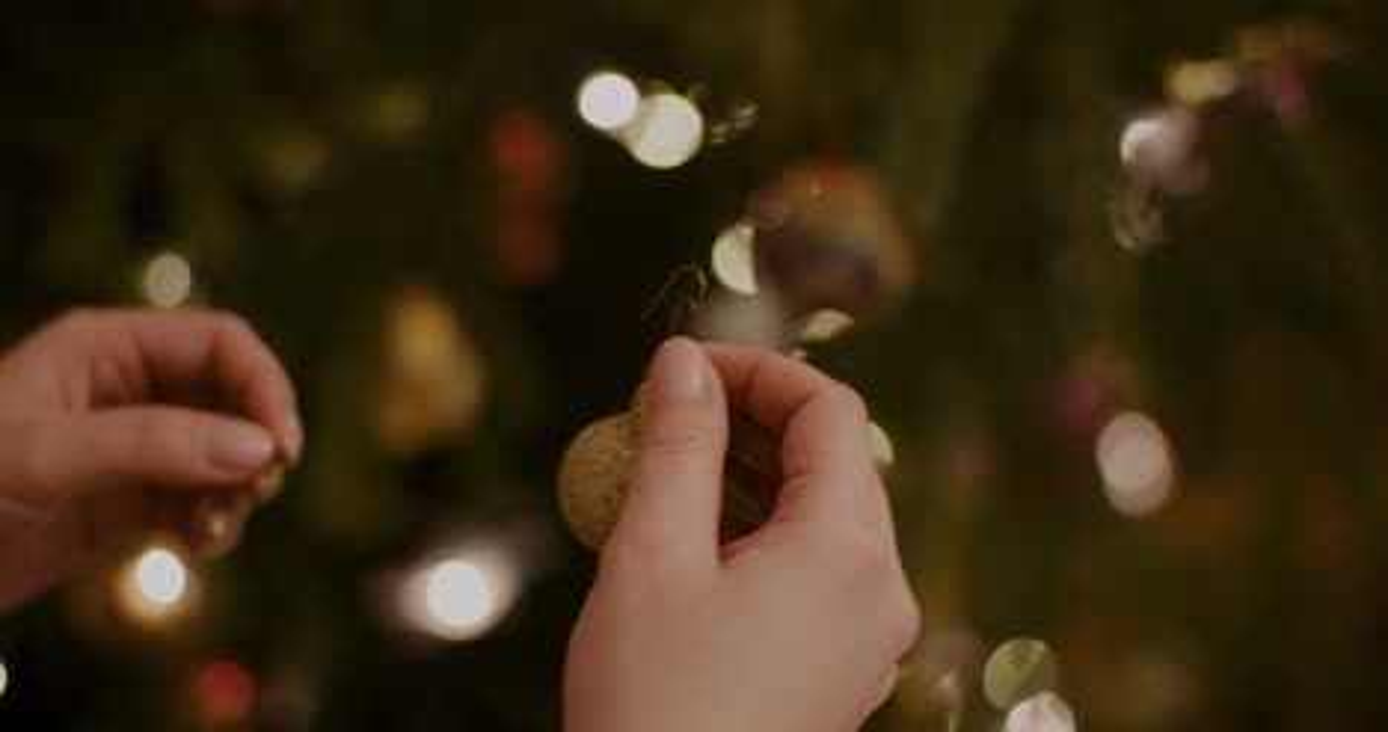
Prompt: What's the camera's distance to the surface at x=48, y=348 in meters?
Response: 0.512

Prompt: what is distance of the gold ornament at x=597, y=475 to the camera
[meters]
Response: 0.409

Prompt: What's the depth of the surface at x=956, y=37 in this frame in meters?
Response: 0.534

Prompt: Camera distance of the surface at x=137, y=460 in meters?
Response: 0.488

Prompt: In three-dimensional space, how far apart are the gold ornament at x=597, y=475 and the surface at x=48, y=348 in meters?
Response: 0.182

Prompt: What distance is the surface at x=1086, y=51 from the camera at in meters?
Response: 0.560

